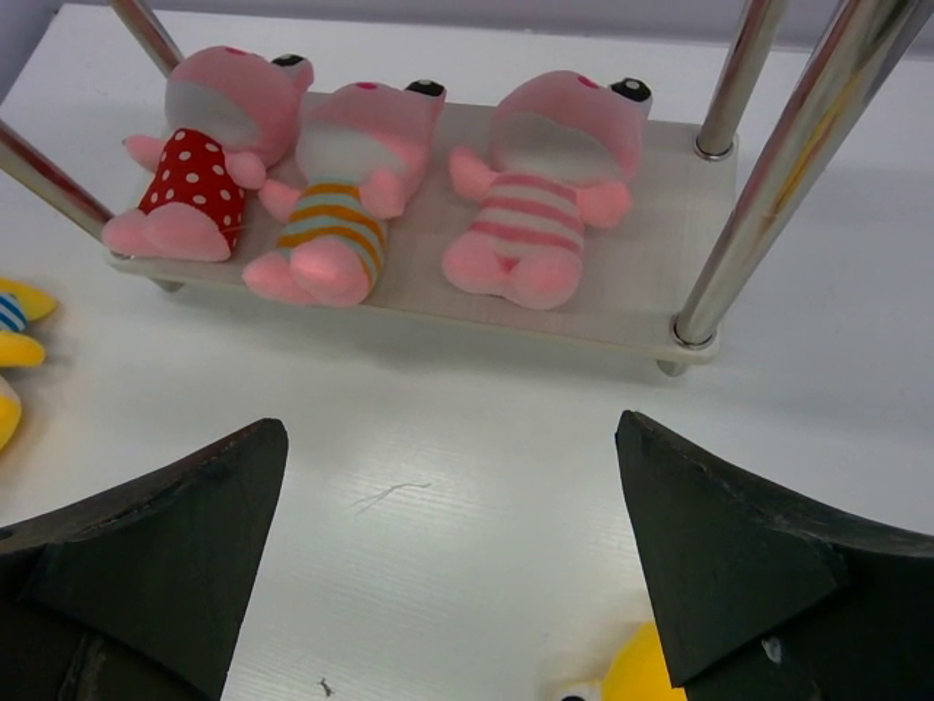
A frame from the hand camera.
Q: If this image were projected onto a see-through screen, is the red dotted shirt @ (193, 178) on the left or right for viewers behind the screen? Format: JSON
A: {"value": "right"}
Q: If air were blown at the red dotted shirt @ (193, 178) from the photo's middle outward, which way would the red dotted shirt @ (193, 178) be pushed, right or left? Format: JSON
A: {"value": "left"}
